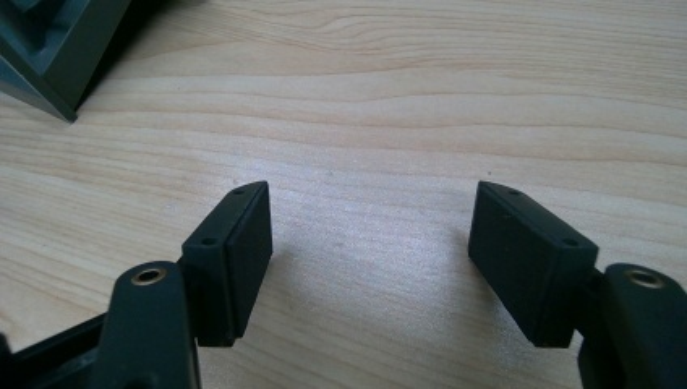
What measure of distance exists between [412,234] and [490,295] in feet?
0.09

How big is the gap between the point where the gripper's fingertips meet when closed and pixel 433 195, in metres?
0.02

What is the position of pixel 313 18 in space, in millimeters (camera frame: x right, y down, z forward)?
(-14, -83, 165)

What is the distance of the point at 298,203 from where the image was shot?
116 millimetres

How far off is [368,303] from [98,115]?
130mm

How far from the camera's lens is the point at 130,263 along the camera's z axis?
10.9 cm

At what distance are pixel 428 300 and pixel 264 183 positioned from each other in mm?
55

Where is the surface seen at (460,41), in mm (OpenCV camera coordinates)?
(51, -66, 152)

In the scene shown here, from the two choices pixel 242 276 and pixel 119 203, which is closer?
pixel 242 276

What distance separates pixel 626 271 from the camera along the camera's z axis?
0.06m

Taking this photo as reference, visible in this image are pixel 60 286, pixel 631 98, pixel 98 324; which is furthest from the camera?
pixel 631 98

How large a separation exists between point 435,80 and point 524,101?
0.03 m

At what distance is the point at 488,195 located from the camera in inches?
3.26

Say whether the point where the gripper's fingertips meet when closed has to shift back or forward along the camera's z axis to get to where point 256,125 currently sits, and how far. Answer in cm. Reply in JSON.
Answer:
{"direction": "forward", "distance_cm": 2.1}

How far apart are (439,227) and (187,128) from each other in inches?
3.94

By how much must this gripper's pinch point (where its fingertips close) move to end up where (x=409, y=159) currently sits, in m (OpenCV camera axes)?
(0.014, -0.019, 0.010)

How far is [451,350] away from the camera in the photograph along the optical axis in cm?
9.1

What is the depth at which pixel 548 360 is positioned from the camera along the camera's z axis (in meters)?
0.09

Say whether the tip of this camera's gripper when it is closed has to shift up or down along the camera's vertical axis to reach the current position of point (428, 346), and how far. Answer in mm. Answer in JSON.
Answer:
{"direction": "down", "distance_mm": 33}

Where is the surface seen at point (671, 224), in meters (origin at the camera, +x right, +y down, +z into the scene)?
(0.099, 0.009, 0.106)

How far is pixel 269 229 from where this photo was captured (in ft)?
0.33

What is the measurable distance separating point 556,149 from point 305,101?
3.66 inches

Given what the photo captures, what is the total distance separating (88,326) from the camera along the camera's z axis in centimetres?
6.1

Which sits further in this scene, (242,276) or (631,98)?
(631,98)

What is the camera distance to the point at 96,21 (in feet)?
0.46

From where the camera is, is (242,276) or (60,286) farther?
(60,286)

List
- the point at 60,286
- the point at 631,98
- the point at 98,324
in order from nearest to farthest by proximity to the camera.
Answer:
1. the point at 98,324
2. the point at 60,286
3. the point at 631,98
